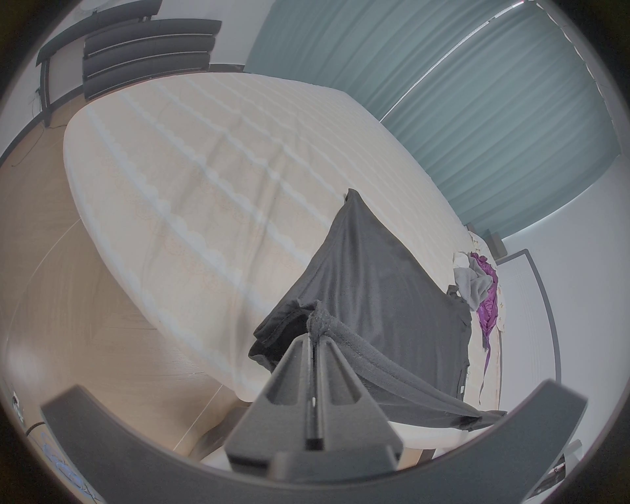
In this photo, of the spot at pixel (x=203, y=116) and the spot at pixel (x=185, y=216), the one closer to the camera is the spot at pixel (x=185, y=216).
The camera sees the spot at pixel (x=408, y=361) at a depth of 23 cm.
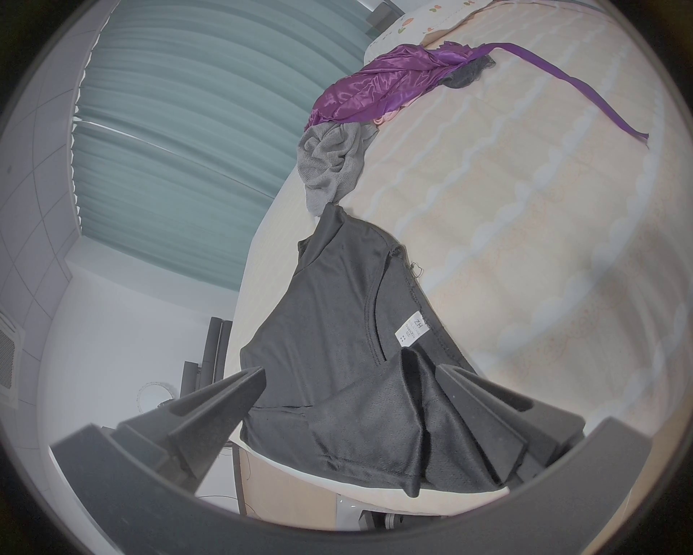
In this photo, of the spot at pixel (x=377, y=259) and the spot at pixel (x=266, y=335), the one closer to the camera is the spot at pixel (x=377, y=259).
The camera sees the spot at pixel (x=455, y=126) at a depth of 18 cm.
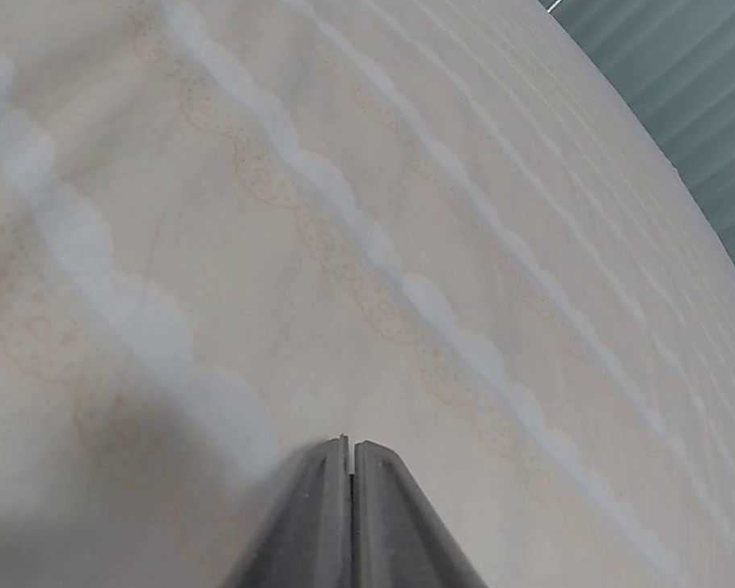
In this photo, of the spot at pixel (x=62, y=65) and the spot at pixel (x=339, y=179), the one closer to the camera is the spot at pixel (x=62, y=65).
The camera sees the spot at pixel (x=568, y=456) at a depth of 16 cm.
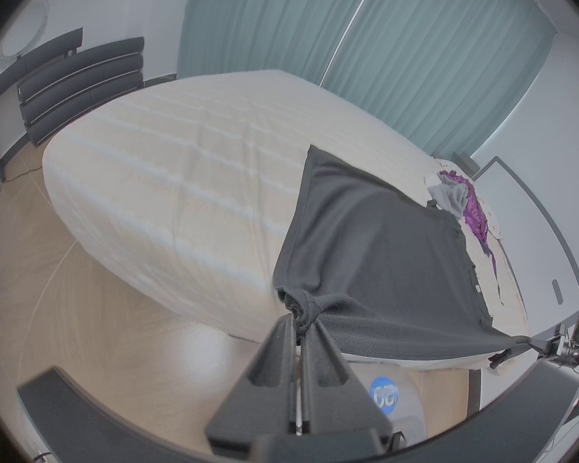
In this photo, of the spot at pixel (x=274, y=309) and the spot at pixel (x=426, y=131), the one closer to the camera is the spot at pixel (x=274, y=309).
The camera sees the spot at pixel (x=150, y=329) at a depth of 41 cm.
